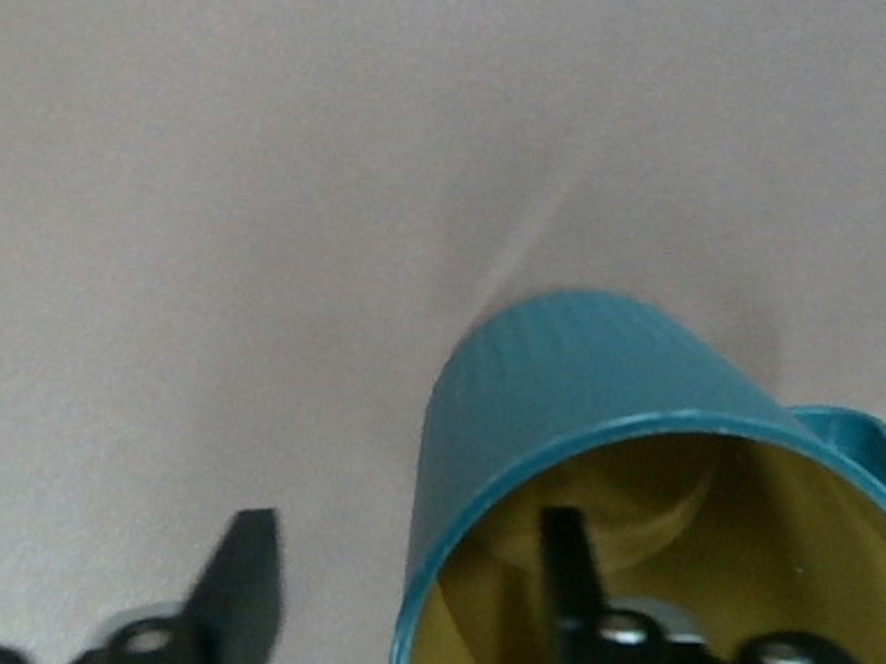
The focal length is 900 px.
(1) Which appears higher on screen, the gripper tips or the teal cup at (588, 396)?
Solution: the teal cup at (588, 396)
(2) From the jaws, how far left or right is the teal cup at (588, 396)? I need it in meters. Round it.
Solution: 0.03 m right
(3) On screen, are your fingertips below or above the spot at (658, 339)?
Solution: below
